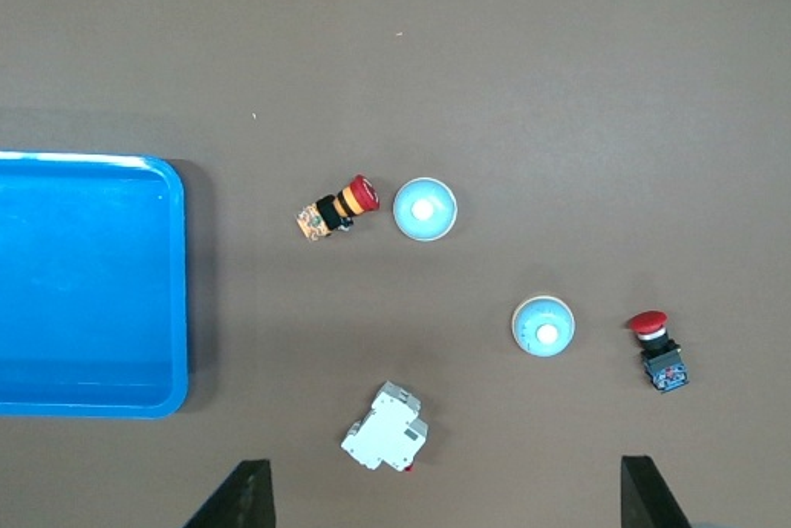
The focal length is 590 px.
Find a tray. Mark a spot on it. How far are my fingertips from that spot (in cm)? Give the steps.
Where the fingertips would meet: at (446, 469), depth ≈ 16.4 cm
Tray: at (89, 227), depth ≈ 59.8 cm
Forward = object depth − fingertip depth = 59.8 − 16.4 = 43.4 cm
Right of the fingertips ≈ -39.3 cm
Down from the fingertips ≈ -8.6 cm
Distance = √(forward² + right² + down²) = √(43.4² + (-39.3)² + (-8.6)²) = 59.2 cm
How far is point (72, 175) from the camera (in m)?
0.59
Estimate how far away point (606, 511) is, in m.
0.65
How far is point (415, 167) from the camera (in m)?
0.60
